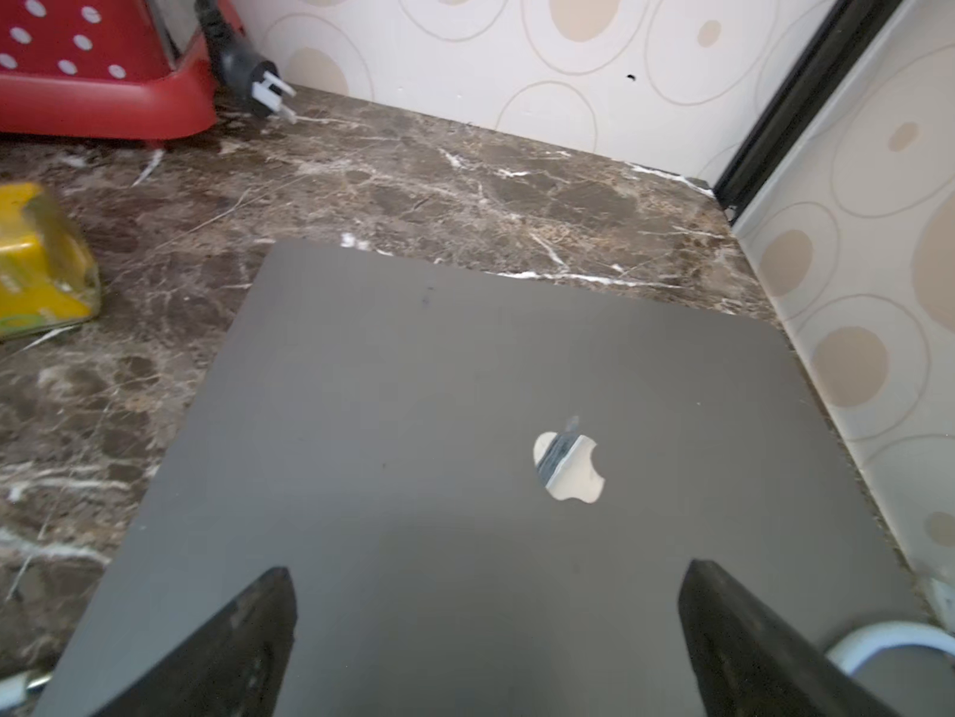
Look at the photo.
[INFO] end effector tip to the dark grey laptop distance: 5.2 cm.
